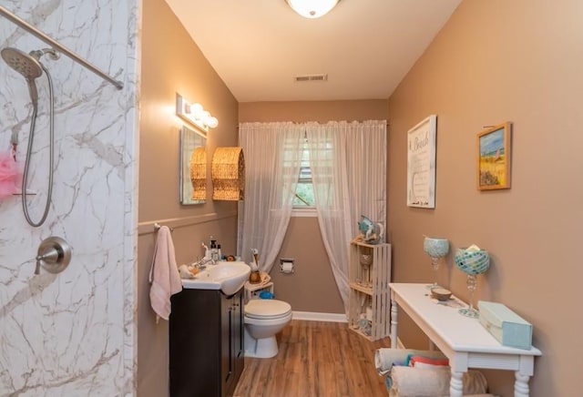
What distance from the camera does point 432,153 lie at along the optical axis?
7.02 ft

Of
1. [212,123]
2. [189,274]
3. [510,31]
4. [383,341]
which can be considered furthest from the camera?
[383,341]

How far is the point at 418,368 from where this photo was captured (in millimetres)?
1490

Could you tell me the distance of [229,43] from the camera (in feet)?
7.51

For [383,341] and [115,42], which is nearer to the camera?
[115,42]

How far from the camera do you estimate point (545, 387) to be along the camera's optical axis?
110cm

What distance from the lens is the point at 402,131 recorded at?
2930 mm

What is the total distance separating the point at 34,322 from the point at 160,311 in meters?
0.55

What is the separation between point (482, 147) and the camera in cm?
152

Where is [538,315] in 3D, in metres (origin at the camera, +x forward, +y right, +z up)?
(1.13, 0.96, -0.45)

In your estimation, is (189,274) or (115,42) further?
(189,274)

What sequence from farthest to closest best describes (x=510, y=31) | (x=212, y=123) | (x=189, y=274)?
(x=212, y=123)
(x=189, y=274)
(x=510, y=31)

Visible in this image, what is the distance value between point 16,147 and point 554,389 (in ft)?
8.15

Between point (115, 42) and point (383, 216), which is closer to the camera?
point (115, 42)

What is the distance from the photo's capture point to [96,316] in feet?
4.52

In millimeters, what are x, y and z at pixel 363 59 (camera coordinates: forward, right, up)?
(2531, 630, 1209)

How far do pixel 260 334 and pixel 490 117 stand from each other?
2.37 metres

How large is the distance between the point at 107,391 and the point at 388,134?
3.29 meters

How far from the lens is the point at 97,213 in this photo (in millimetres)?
1382

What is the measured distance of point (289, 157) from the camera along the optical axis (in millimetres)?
3445

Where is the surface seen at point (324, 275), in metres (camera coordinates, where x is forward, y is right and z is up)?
(3.50, 0.40, -0.93)

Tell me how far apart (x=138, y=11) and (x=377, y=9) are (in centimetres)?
141

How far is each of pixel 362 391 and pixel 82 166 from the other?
2.37 metres
